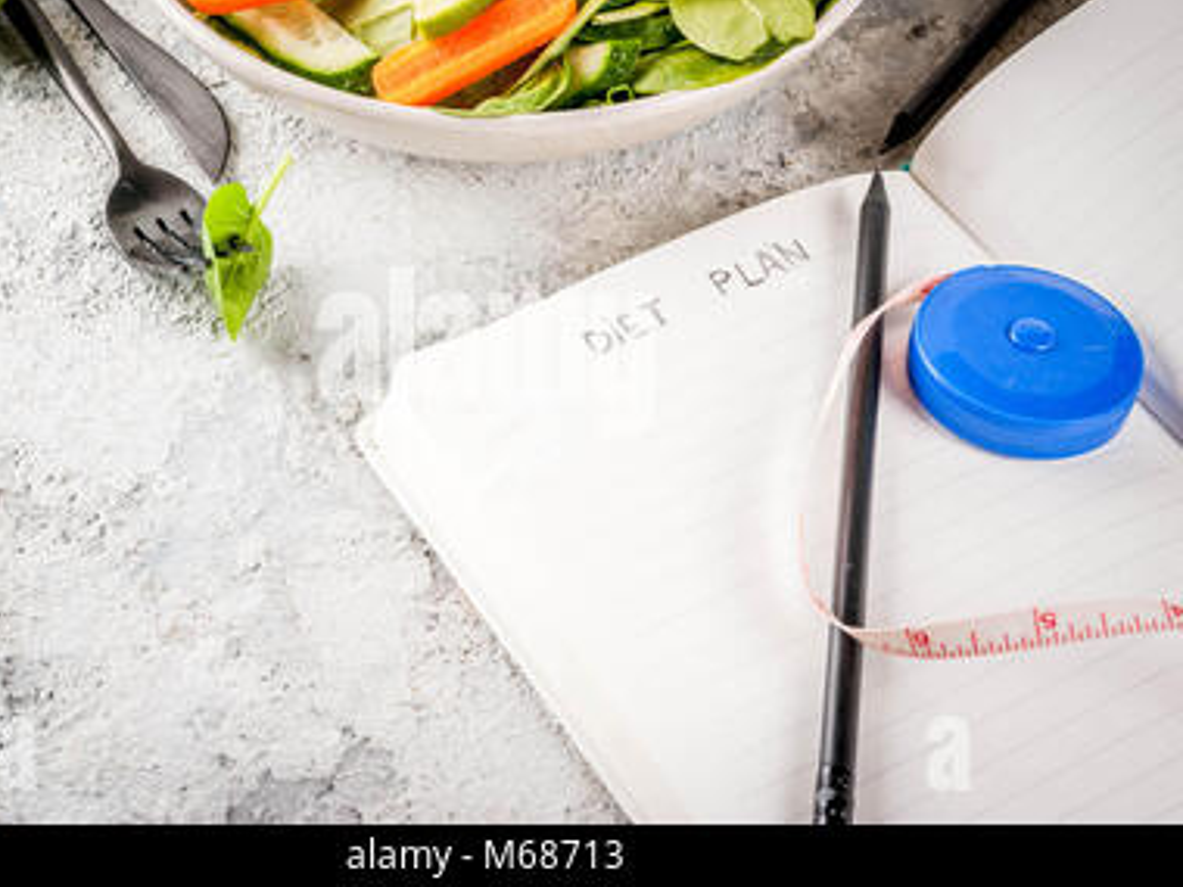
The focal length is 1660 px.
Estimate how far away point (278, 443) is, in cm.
39.7
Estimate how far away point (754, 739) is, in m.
0.35
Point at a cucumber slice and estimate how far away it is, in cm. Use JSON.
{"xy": [306, 42], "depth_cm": 41.0}
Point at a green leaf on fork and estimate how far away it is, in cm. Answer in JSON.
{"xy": [238, 250], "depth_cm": 40.1}
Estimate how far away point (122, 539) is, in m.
0.38
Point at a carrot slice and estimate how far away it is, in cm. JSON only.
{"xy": [477, 45], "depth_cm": 40.6}
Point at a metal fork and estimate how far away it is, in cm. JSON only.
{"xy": [138, 188], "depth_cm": 42.7}
